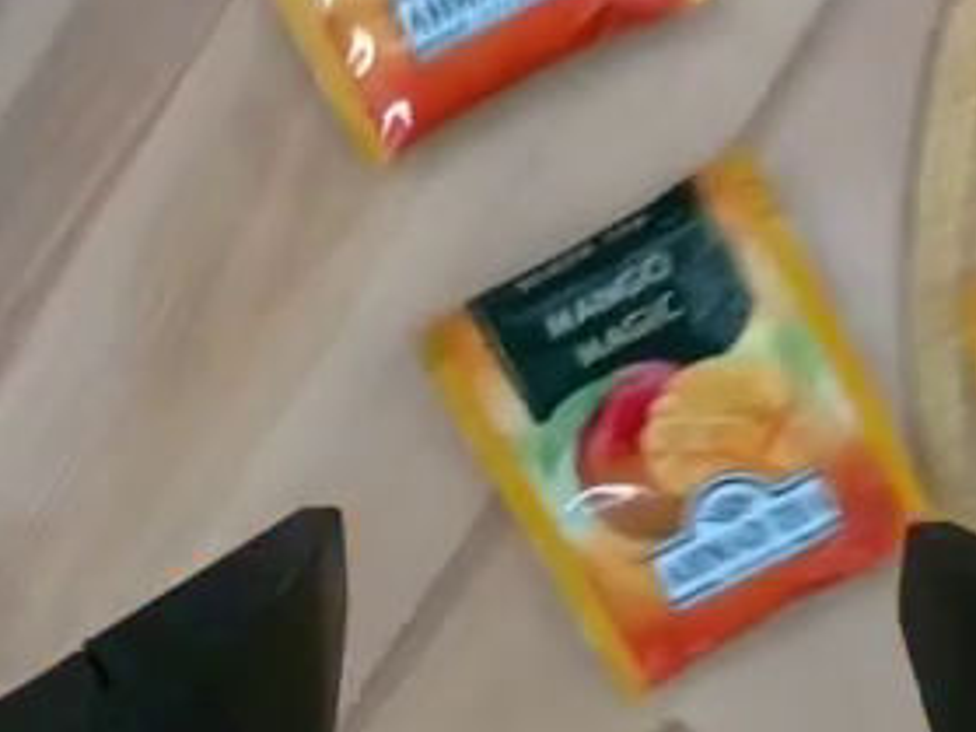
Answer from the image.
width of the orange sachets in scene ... 6 cm.
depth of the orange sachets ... 19 cm.
